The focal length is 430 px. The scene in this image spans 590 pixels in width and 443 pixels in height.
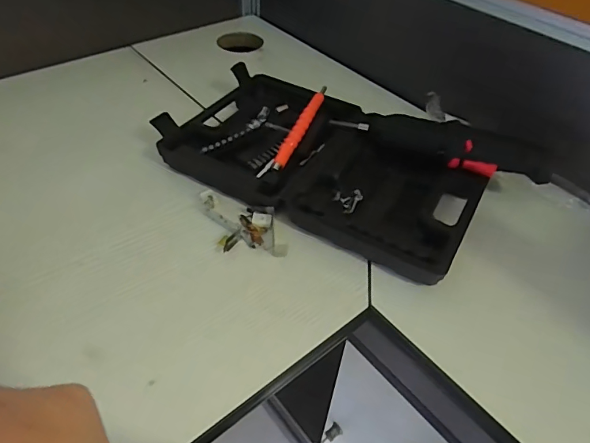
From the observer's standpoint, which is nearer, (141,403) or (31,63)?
(141,403)

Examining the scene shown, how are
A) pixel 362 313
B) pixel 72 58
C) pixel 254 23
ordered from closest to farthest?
pixel 362 313 < pixel 72 58 < pixel 254 23

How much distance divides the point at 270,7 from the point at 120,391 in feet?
2.359

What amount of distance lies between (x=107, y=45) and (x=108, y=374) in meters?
0.574

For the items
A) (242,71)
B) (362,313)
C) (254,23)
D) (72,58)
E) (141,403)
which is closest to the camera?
(141,403)

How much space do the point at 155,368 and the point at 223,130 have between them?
0.295m

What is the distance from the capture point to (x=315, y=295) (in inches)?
15.39

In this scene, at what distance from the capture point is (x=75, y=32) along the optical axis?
0.662 m

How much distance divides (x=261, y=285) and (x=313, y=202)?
10.2 centimetres

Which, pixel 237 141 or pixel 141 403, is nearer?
pixel 141 403

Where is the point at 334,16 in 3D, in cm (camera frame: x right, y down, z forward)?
(6.8, -35.5, 74.2)

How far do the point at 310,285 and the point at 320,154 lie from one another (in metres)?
0.165

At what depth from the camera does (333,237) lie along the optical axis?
0.421 metres

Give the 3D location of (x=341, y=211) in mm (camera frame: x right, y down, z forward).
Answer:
(49, -10, 448)

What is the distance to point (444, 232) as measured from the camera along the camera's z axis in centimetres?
40.9

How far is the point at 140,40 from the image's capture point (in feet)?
2.386

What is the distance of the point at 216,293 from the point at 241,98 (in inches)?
11.82

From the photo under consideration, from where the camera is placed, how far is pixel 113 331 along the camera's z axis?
0.354m

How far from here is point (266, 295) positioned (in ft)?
1.276

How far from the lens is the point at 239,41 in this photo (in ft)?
2.418

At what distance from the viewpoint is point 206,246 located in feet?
1.379

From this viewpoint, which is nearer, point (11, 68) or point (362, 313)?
point (362, 313)

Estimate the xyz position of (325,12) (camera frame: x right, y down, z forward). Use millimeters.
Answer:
(53, -367, 751)
